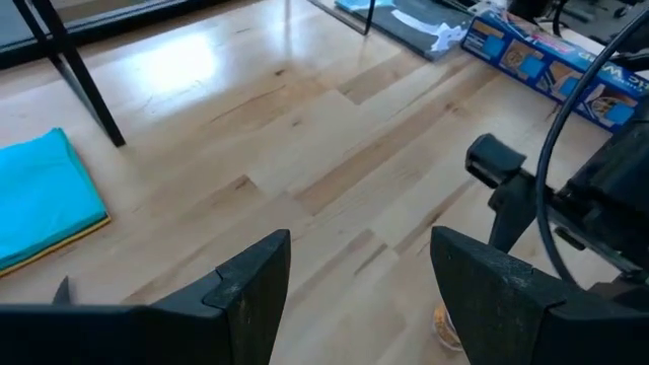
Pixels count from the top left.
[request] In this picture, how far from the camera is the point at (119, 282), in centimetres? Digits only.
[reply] 28
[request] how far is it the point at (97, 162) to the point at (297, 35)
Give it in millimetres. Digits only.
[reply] 342
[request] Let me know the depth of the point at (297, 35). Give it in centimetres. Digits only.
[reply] 52
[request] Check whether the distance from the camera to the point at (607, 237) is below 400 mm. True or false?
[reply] True
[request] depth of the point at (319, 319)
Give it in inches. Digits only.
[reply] 11
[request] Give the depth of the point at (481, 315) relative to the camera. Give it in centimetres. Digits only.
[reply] 8
